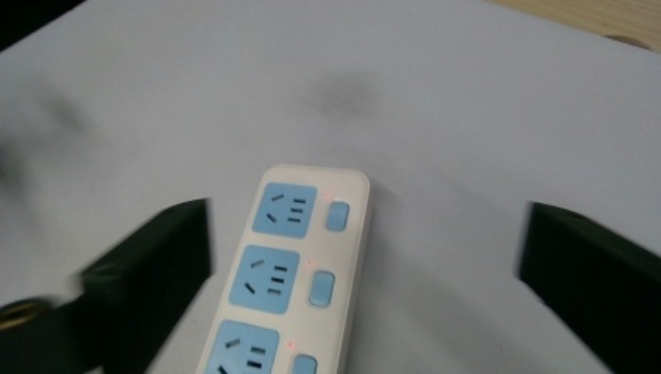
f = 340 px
(1) Estimate how far from the lens pixel (229, 88) is. Use a full sentence.
Solution: In this image, the depth of pixel (229, 88) is roughly 31.2 cm.
(2) Is distance camera to pixel (91, 181) smaller than 13 cm? Return a boolean.
Solution: False
(3) How far does the camera sit from the power strip at pixel (292, 273)? Use a full sentence.
Solution: From the lens, the power strip at pixel (292, 273) is about 18.4 cm away.
(4) I'd like to know which is nearer the camera: pixel (593, 285) or pixel (487, 158). Use a full sentence.
Solution: The nearer to the camera, of pixel (593, 285) and pixel (487, 158), is pixel (593, 285).
